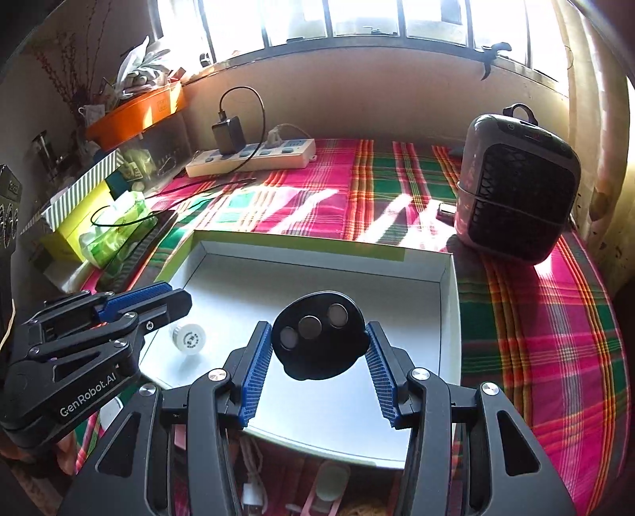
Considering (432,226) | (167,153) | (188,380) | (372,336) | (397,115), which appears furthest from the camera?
(167,153)

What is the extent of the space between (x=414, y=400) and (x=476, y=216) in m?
0.18

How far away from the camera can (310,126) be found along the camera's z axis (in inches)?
18.08

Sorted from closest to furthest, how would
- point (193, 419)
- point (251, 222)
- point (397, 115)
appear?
point (193, 419) < point (251, 222) < point (397, 115)

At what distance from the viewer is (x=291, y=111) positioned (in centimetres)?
44.6

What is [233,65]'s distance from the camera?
1.261 feet

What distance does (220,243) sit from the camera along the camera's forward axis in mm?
230

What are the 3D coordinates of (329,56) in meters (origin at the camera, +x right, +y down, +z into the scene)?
(0.026, -0.404, 0.342)

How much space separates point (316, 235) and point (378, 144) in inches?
10.78

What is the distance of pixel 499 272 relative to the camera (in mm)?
184

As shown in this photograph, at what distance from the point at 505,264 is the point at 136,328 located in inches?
11.64

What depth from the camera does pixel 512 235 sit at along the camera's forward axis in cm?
16.4

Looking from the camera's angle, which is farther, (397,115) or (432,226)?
(397,115)

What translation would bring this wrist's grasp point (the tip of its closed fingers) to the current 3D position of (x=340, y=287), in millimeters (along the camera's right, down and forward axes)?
(19, -19, 69)

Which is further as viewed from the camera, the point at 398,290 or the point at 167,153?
the point at 167,153

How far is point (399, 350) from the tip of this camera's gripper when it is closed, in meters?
0.05

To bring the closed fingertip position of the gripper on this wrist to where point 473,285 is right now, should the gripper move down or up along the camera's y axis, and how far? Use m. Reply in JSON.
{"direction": "up", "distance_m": 0.020}

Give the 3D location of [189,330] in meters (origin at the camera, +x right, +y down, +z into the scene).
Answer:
(-0.095, 0.048, 0.161)

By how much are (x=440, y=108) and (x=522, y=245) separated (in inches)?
13.79

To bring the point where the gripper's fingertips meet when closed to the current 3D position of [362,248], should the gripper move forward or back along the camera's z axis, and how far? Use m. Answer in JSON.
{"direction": "forward", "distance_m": 0.055}

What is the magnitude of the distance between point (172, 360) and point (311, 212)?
8.33 inches

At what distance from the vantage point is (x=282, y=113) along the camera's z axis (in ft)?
1.48

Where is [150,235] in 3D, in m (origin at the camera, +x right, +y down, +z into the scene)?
(-0.237, -0.043, 0.290)

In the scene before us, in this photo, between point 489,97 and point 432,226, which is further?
point 489,97

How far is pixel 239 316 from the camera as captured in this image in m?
0.19

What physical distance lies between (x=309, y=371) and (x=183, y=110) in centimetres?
64.2

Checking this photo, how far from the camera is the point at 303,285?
0.20m
